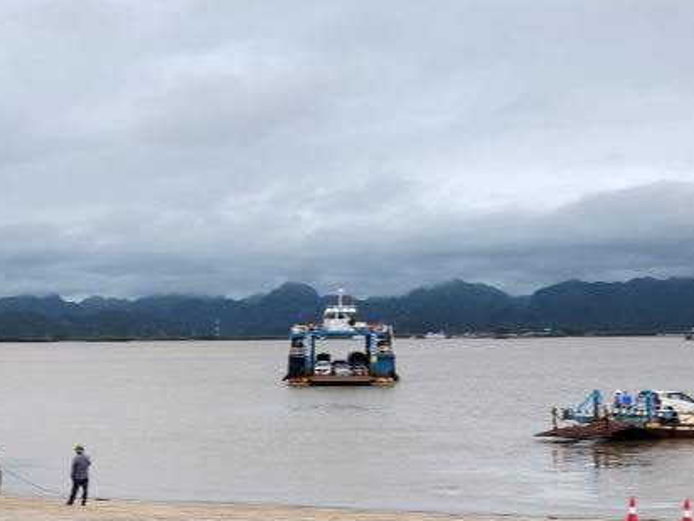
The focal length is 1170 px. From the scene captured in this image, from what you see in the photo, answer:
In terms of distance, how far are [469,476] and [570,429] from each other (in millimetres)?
15700

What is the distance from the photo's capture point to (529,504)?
3765 centimetres

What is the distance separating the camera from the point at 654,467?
1894 inches

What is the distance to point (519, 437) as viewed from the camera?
62.7 metres

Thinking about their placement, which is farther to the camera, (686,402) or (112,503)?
(686,402)

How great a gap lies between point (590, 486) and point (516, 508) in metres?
6.96

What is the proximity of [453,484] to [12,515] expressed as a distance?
22876mm

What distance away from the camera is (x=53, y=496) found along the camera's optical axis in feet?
127

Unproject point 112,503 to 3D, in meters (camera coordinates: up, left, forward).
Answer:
(-6.37, 6.15, 30.13)

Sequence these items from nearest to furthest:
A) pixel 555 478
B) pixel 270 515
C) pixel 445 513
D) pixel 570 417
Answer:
pixel 270 515 → pixel 445 513 → pixel 555 478 → pixel 570 417

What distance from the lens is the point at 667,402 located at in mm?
60664

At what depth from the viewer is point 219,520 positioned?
2362 cm

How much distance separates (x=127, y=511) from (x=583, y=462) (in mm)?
28715

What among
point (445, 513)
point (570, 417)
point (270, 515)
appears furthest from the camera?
point (570, 417)

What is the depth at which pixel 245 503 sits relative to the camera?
1456 inches

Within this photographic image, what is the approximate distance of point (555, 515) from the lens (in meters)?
34.6

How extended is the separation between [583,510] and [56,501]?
15905mm

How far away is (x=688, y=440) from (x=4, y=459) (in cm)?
3282

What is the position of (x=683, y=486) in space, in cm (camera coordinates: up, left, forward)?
(-800, -1184, 4243)

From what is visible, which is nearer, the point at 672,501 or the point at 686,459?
the point at 672,501

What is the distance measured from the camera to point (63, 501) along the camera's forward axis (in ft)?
108

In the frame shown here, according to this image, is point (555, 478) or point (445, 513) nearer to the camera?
point (445, 513)

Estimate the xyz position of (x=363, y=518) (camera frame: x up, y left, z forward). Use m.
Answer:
(-5.72, -0.35, 25.95)
